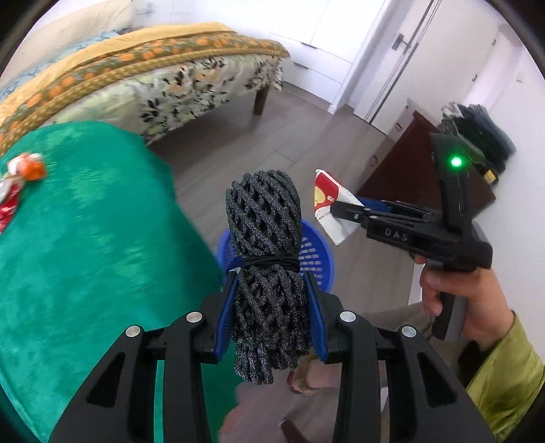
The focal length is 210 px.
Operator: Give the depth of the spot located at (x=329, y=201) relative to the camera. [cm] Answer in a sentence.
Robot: The picture puts the spot located at (x=329, y=201) at a depth of 23.4 centimeters.
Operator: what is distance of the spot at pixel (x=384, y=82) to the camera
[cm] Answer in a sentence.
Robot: The estimated depth of the spot at pixel (x=384, y=82) from the camera is 135.0 centimeters.
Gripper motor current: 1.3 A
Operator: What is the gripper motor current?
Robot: The gripper motor current is 1.3 A.
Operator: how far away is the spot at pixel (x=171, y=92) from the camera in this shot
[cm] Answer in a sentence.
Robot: In this image, the depth of the spot at pixel (x=171, y=92) is roughly 51.1 centimeters.
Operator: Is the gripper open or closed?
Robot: Closed around a dark cloth-like object
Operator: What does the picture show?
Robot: A gripper holds a dark, patterned cloth-like object above a blue round container on a grey floor, with a green-covered surface, a bed and a person's hand holding another handheld device nearby.
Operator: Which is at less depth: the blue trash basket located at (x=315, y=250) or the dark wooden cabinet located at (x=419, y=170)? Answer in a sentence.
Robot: Comparing how far the blue trash basket located at (x=315, y=250) and the dark wooden cabinet located at (x=419, y=170) are from the camera, the nearer is the blue trash basket.
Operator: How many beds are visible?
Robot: There is one bed visible.
